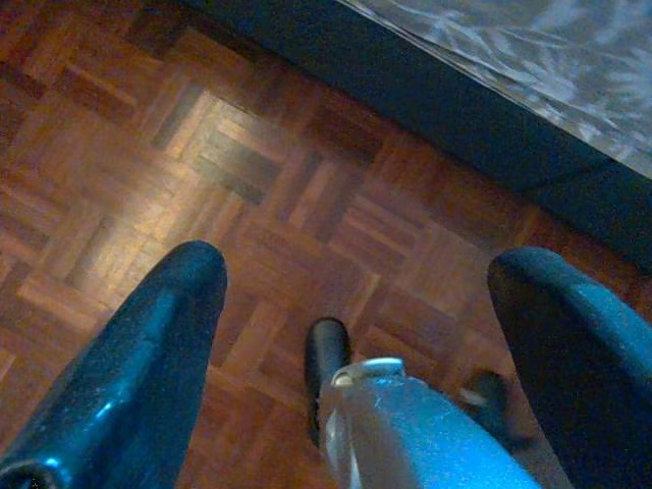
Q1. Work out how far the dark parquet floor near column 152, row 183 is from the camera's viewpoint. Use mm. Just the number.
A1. 622

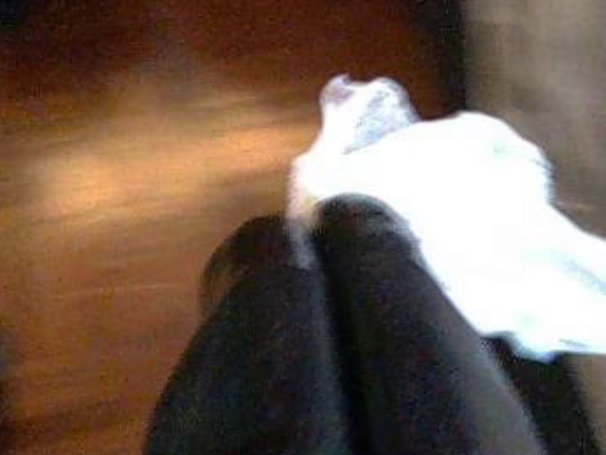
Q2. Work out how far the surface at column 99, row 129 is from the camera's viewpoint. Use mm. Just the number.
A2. 742

